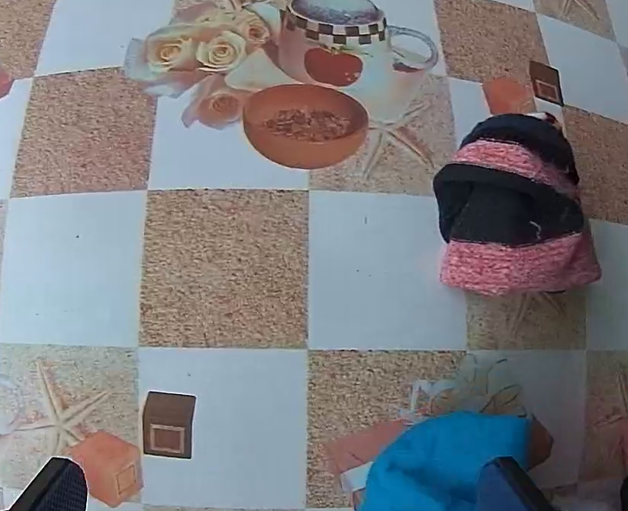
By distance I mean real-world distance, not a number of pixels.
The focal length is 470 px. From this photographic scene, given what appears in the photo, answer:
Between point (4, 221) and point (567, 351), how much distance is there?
0.256 m

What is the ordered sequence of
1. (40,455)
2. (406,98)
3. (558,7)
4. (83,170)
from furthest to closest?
1. (558,7)
2. (406,98)
3. (83,170)
4. (40,455)

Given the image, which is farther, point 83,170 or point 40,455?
point 83,170

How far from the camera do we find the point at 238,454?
6.47 inches

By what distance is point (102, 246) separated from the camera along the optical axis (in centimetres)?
17.5

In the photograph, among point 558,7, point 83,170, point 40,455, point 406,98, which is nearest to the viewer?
point 40,455

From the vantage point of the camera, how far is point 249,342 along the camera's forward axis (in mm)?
174

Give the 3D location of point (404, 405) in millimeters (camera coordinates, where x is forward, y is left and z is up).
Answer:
(175, -36, -58)

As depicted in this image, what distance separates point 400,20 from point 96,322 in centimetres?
19.8

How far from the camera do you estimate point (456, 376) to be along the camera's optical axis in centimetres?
18.0

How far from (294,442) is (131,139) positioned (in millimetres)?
141

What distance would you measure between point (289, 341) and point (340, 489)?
0.204 ft

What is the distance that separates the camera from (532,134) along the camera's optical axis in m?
0.144

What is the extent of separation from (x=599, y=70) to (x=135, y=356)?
28.7 centimetres

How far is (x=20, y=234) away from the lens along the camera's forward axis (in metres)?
0.171

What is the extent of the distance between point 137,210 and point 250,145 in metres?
0.053

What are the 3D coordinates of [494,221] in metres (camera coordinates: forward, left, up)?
(0.155, -0.063, 0.013)

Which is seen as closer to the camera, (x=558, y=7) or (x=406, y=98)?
(x=406, y=98)

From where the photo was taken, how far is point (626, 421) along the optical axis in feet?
0.610

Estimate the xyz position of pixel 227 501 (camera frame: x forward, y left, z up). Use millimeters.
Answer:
(160, 33, -94)

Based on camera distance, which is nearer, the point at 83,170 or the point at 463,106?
the point at 83,170

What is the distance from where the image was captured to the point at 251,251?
0.593 feet

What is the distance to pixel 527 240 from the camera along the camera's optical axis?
151 millimetres
